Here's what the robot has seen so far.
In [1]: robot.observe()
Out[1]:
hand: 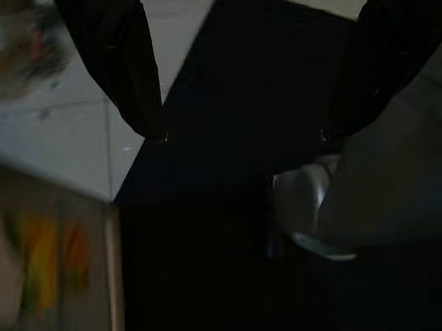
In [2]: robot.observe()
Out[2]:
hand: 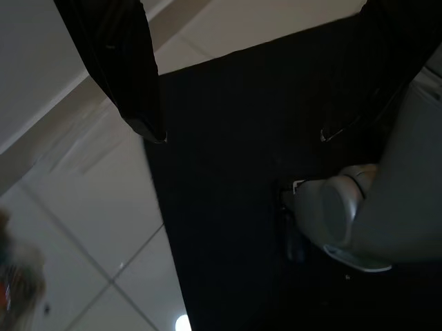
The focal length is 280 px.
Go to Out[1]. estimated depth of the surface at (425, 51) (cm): 6.6
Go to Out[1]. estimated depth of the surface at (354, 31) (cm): 8.6
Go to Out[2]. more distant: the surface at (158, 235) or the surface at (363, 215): surface at (158, 235)
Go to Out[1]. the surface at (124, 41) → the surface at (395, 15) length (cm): 6.7
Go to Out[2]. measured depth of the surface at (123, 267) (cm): 60.3
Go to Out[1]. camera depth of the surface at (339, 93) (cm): 10.1
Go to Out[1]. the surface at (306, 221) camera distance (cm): 25.7
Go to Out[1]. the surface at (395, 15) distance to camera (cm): 6.9
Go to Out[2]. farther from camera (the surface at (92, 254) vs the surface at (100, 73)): surface at (92, 254)
